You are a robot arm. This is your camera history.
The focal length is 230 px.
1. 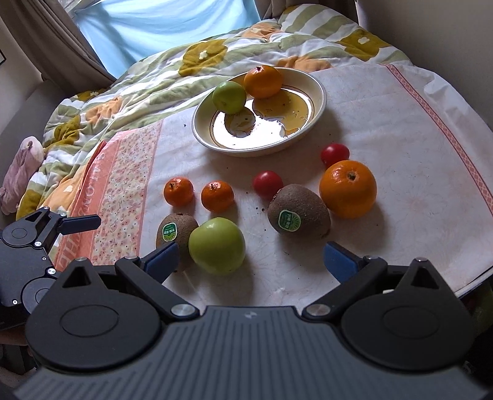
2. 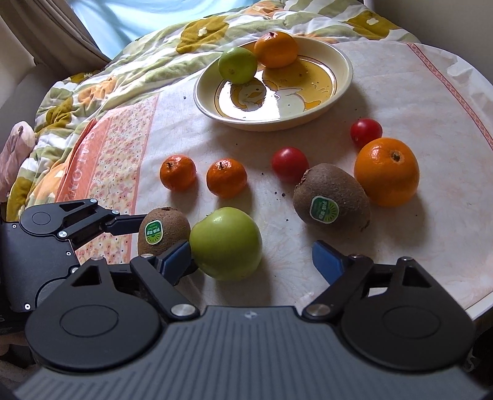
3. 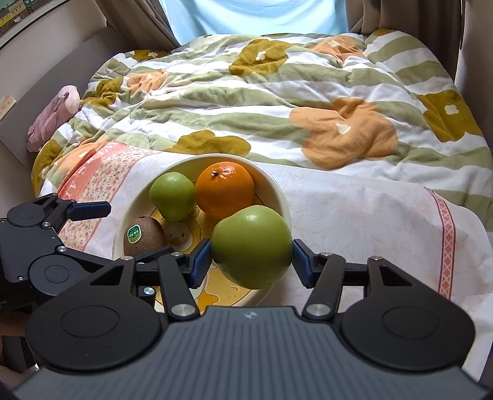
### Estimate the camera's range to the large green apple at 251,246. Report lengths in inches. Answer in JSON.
{"value_in": 4.6}

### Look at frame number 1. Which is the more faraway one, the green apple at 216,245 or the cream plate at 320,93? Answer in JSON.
{"value": "cream plate"}

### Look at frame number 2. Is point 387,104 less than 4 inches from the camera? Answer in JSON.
{"value": false}

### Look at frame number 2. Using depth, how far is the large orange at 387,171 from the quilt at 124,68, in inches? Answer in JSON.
{"value_in": 47.8}

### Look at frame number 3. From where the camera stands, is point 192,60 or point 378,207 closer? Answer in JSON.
{"value": "point 378,207"}

